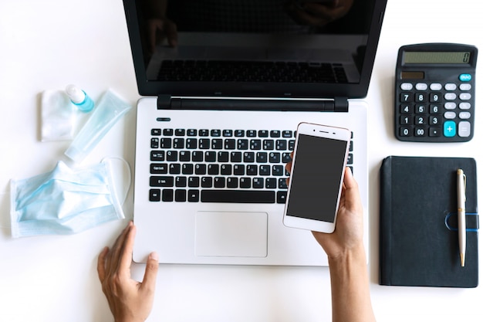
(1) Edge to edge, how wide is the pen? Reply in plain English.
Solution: To grasp the pen, the gripper must open about 1.1cm.
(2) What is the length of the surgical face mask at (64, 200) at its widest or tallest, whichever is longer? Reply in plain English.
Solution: Judging from the image, the surgical face mask at (64, 200) is about 15.8cm long.
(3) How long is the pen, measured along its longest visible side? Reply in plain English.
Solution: Along its longest axis, the pen measures 14.2cm.
